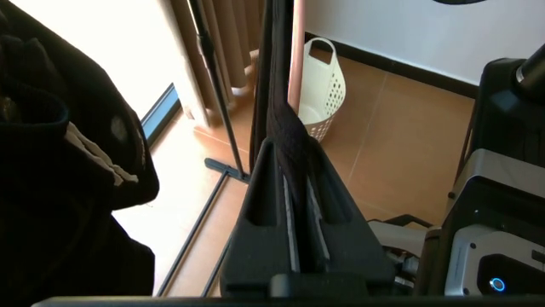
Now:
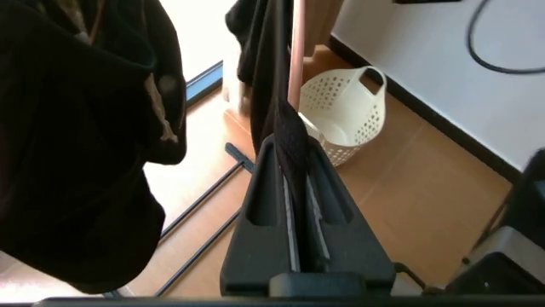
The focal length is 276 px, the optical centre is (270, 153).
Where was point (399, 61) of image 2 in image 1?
[343, 26]
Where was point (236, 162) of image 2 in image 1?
[220, 174]
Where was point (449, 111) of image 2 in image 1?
[404, 55]
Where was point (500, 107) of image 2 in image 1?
[449, 36]
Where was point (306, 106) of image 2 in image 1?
hidden
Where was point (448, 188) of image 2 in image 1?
[428, 128]
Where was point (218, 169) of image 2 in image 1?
[206, 186]
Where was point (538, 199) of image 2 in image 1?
[498, 113]
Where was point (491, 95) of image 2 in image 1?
[437, 27]
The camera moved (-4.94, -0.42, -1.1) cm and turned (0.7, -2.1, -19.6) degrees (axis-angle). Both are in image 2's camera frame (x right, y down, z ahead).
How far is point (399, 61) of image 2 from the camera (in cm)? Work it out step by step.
Match in image 1: (343, 26)
Lens distortion: small
Corrected for the turn = (343, 26) rotated by (-0.7, 2.1, 19.6) degrees = (392, 62)
Disparity in x = 392 - 399 = -7 px, too small to triangulate
Depth by eye ≈ 160.3 cm
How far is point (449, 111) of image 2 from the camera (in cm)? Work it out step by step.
Match in image 1: (404, 55)
Lens distortion: small
Corrected for the turn = (404, 55) rotated by (-0.7, 2.1, 19.6) degrees = (441, 110)
Disparity in x = 441 - 449 = -8 px, too small to triangulate
Depth by eye ≈ 153.8 cm
